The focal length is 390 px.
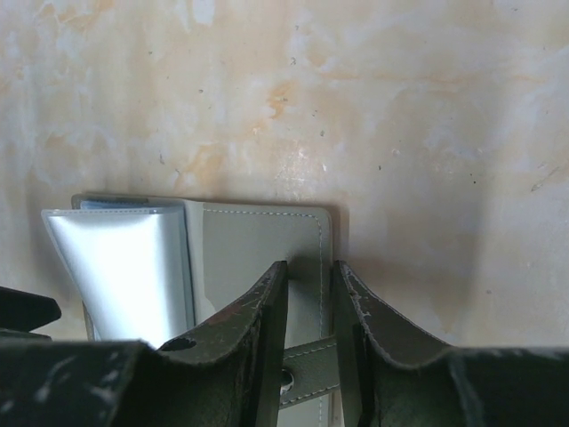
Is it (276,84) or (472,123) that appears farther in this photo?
(276,84)

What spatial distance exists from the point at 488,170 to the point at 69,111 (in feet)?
0.714

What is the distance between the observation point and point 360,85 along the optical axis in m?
0.137

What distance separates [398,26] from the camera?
0.416ft

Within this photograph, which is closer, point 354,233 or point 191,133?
point 354,233

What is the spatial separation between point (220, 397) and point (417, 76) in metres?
0.115

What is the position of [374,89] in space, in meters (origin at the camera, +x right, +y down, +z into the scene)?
(0.032, -0.044, 0.134)

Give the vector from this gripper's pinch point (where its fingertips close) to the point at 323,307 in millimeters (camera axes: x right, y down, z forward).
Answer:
(5, 16, 3)

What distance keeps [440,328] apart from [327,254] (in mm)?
49

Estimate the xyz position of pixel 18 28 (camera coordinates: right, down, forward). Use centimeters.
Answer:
(-15.5, -10.8, 23.9)

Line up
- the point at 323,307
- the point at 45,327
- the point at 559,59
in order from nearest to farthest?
the point at 559,59 → the point at 323,307 → the point at 45,327

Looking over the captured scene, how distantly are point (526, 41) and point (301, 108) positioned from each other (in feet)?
0.258

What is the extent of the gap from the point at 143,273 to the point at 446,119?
0.486 feet

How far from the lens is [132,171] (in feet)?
0.673

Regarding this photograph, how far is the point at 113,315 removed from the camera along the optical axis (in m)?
0.204

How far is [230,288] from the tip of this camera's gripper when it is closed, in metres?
0.046

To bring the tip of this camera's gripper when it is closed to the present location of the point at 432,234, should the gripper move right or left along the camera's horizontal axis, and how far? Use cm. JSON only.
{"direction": "right", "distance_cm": 4.1}

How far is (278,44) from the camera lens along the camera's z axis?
0.152 metres

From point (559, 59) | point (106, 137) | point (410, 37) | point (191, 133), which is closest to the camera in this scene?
point (559, 59)

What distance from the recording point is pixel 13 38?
0.798ft

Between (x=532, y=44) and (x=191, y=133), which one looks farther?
(x=191, y=133)

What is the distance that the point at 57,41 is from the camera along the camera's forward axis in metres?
0.223

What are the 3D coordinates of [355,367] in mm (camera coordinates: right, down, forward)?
(17, 36, 89)

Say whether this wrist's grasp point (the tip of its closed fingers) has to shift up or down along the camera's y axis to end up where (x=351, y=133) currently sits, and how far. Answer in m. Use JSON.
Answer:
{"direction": "up", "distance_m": 0.051}

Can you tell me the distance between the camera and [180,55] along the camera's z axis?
178 millimetres

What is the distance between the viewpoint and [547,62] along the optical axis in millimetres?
106

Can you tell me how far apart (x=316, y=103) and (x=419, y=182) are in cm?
4.9
